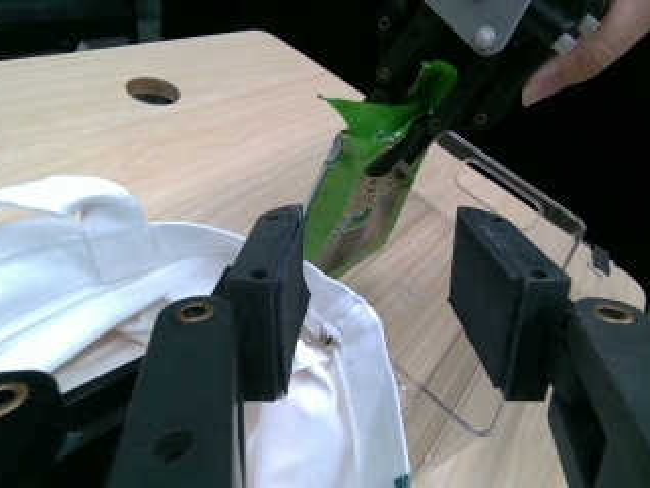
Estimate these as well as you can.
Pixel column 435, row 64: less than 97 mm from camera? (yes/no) No.
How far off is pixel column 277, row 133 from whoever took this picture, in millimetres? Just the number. 460
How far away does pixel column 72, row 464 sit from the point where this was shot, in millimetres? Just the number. 60
